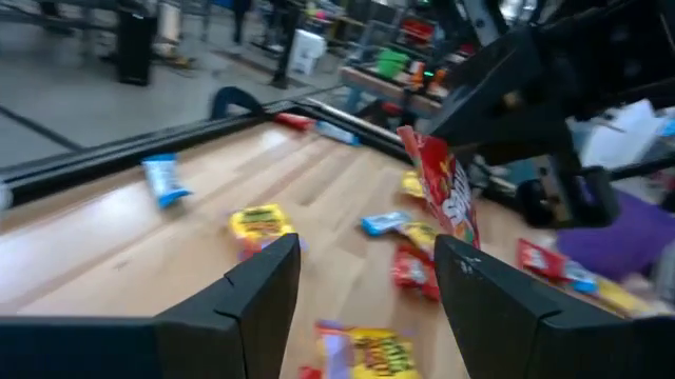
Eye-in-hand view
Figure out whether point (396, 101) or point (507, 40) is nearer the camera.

Point (507, 40).

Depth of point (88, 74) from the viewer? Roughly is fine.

112 inches.

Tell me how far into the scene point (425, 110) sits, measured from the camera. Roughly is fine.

66 inches.

